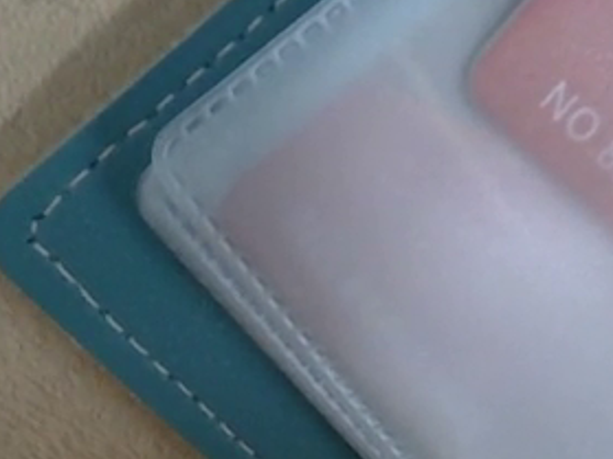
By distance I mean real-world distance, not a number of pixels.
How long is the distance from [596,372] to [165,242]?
0.136 ft

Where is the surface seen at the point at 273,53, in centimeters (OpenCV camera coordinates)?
(-0.3, -1.4, 6.9)

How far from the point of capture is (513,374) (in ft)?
0.258

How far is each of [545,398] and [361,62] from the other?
0.036m

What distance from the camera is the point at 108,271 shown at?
0.071 metres

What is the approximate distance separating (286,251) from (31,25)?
28mm

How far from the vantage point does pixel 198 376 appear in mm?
75

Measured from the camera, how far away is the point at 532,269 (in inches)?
2.99

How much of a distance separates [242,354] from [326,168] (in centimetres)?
1.8

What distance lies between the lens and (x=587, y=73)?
7.1 centimetres

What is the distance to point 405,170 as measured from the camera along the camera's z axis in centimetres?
7.2

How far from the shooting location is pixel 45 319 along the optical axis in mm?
76

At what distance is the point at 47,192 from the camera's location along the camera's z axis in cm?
7.0

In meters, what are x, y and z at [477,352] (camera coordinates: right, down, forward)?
(0.015, 0.011, 0.077)

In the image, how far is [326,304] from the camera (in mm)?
74

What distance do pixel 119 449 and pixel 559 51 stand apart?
0.053 m

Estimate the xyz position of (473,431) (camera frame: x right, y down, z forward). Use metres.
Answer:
(0.016, 0.019, 0.080)

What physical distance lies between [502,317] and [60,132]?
4.2 cm
